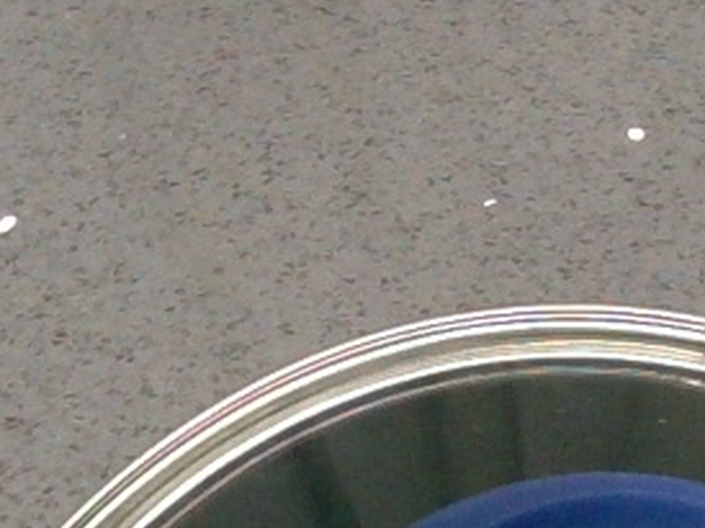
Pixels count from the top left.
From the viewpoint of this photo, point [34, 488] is 25.2cm away.
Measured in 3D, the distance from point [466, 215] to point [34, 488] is 13.3cm.
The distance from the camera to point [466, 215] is 29.2cm.
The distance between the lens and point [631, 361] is 14.8cm.
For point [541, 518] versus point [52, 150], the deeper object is point [52, 150].
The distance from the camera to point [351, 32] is 35.3cm.
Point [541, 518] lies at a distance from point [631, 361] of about 7.2cm.
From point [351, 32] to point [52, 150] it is 10.1cm.
